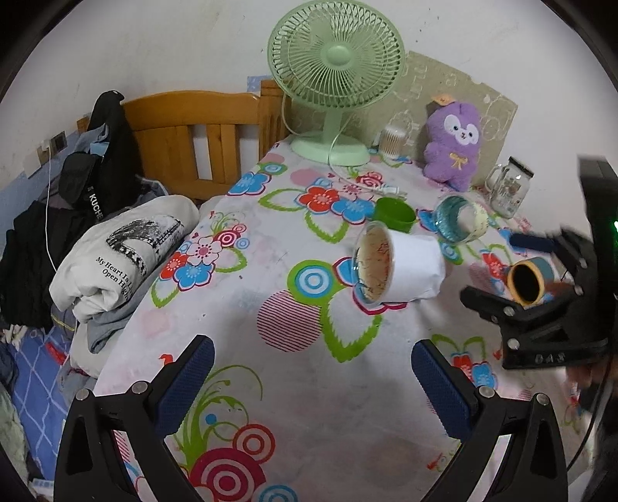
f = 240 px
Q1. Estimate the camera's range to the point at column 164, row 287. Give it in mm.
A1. In camera coordinates, the point at column 164, row 287 has a depth of 206 millimetres.

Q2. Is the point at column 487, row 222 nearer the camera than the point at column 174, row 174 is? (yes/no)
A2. yes

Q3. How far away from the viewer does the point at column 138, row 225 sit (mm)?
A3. In this image, the depth of the point at column 138, row 225 is roughly 381 millimetres.

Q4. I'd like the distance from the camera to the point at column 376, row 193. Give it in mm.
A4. The point at column 376, row 193 has a depth from the camera of 368 millimetres.

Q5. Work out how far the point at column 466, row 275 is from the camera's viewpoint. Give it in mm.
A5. Relative to the camera, the point at column 466, row 275 sits at a depth of 267 millimetres.

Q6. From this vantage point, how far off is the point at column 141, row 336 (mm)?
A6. In this image, the depth of the point at column 141, row 336 is roughly 169 millimetres.

